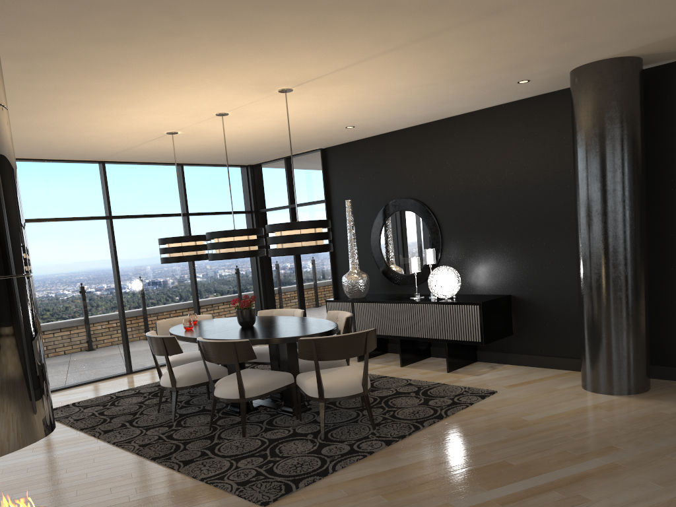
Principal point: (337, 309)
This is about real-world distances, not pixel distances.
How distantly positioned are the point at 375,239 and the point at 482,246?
1516mm

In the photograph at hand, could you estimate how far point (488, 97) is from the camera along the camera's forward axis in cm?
561

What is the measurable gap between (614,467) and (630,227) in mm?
2140

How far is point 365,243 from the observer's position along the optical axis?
7.55 m

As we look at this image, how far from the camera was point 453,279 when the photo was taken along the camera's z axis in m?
6.14

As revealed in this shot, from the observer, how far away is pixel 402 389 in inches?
221

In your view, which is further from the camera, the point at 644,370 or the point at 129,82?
the point at 644,370

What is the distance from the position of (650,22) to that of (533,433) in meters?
2.87

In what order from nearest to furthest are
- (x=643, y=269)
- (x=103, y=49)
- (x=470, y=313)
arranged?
1. (x=103, y=49)
2. (x=643, y=269)
3. (x=470, y=313)

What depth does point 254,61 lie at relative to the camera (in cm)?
390

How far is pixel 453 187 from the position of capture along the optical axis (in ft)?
21.4

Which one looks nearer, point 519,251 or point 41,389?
point 41,389

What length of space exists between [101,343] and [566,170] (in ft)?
18.9

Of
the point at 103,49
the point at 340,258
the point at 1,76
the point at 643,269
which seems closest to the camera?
the point at 1,76

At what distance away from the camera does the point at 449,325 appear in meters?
6.09

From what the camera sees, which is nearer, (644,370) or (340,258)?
(644,370)

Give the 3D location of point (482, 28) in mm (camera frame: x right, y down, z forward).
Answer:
(906, -1755, 3644)

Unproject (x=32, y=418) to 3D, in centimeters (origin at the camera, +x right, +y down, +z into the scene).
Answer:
(-108, 38, 206)

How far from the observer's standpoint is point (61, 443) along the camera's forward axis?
496 cm

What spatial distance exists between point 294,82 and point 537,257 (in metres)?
3.03

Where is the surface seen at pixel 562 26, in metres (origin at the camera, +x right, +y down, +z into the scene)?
(1.44, -1.81, 3.74)

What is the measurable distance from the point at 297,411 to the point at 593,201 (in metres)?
3.03

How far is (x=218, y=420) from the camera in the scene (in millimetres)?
5145
